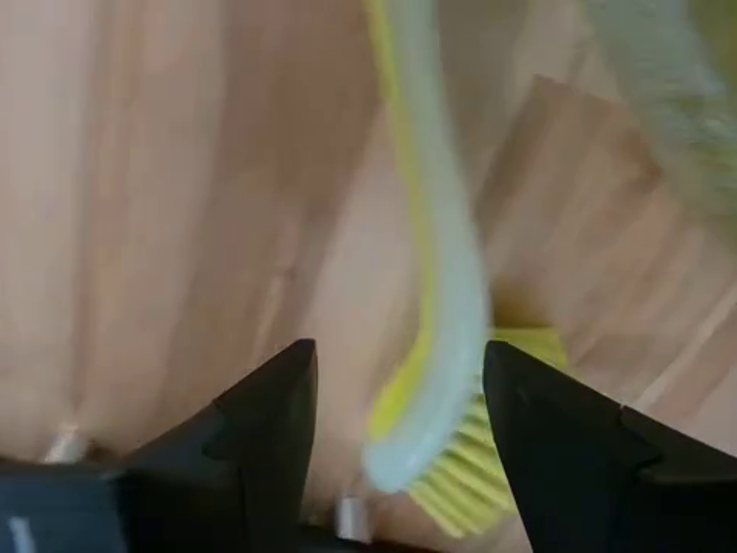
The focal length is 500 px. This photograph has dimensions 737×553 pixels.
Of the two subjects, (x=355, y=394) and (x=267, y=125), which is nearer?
(x=267, y=125)

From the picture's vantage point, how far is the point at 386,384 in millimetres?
173

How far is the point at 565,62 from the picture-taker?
127 mm

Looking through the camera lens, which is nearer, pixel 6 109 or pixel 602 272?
pixel 6 109

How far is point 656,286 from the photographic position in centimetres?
15.9

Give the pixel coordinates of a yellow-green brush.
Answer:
(430,277)

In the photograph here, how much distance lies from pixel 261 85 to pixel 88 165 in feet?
0.175

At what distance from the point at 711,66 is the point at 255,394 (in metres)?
0.135

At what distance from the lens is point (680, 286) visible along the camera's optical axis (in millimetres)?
159

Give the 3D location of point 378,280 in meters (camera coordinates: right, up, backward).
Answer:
(0.003, -0.001, -0.154)

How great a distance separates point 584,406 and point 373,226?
0.279 feet

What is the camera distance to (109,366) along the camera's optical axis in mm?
165

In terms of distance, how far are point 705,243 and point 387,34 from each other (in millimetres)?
115

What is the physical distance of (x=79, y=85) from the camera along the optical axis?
0.125 meters

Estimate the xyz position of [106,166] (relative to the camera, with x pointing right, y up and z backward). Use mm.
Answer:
(-72, 30, -135)

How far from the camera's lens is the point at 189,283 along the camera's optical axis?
5.99 inches

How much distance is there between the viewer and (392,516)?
20.2 centimetres
